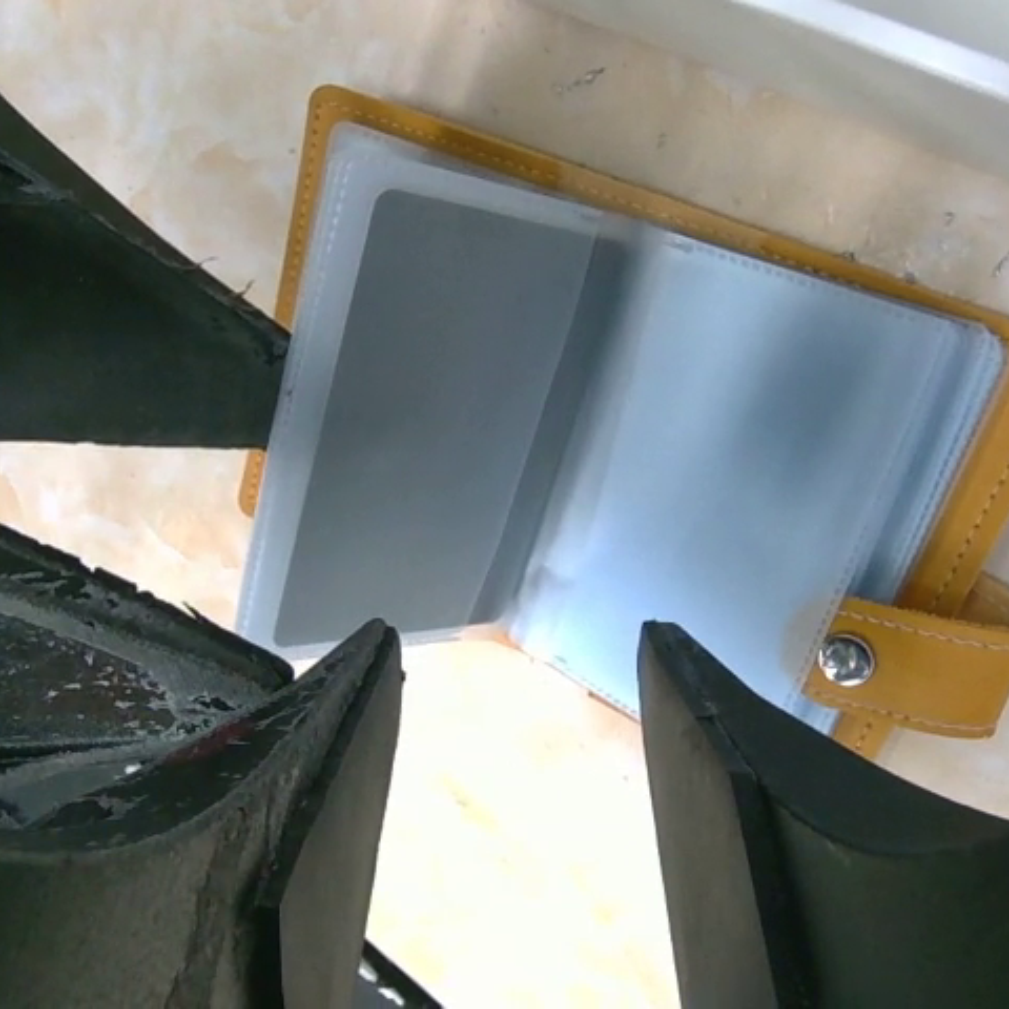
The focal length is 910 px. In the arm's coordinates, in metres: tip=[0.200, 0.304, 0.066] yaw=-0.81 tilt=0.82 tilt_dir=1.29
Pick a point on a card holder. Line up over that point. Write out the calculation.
Card holder: at (627, 421)
Where the gripper would land: (620, 578)
Offset right in the picture ≈ 0.001 m
Offset up in the picture ≈ 0.031 m
Picture right, in the arm's axes = (cos(yaw), sin(yaw)) = (cos(-0.81), sin(-0.81)) = (0.689, -0.724)
Picture up, in the arm's axes = (-sin(yaw), cos(yaw)) = (0.724, 0.689)
Move = offset right * picture right + offset up * picture up = 0.001 * (0.689, -0.724) + 0.031 * (0.724, 0.689) = (0.023, 0.021) m
Goal = tip + move = (0.200, 0.304) + (0.023, 0.021) = (0.223, 0.325) m
Distance to move = sqrt(0.023^2 + 0.021^2) = 0.031 m
Lined up already (within 0.02 m)? 0.031 >= 0.02, so no
